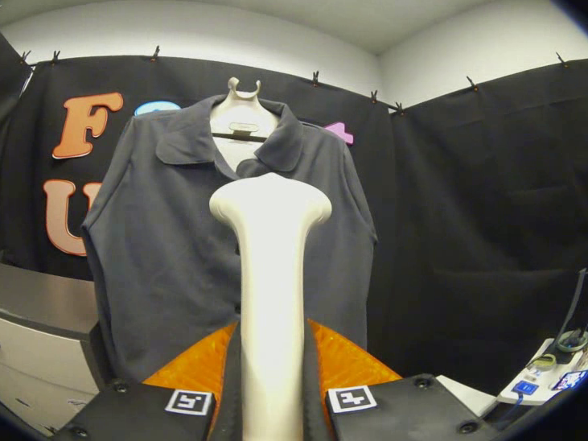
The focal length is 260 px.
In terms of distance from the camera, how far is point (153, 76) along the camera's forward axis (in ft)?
2.942

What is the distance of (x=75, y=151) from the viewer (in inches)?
29.61

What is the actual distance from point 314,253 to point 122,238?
29.7cm

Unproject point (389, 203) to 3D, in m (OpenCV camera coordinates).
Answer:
(0.522, -0.105, 1.367)

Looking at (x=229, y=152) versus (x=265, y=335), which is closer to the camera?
(x=265, y=335)

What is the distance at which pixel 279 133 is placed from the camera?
0.423m

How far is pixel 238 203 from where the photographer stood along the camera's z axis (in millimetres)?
160

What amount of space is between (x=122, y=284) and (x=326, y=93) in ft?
4.454

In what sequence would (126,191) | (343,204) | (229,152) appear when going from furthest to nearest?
1. (343,204)
2. (229,152)
3. (126,191)

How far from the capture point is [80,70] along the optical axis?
0.727 meters

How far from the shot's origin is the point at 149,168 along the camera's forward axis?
1.141 feet

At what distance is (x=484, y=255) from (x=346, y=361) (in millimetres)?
1205

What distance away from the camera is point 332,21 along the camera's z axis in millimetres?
1814

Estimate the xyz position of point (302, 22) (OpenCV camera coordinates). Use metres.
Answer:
(0.143, -2.203, 1.853)

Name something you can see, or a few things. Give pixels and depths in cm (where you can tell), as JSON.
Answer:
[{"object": "grey drawer cabinet", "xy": [18, 317]}, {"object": "white garment steamer", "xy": [271, 301], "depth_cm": 12.2}, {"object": "dark shirt", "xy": [162, 236], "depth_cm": 34.1}]

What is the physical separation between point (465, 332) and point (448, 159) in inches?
38.60

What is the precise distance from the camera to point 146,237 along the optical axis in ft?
1.085

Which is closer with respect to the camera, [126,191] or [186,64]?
[126,191]
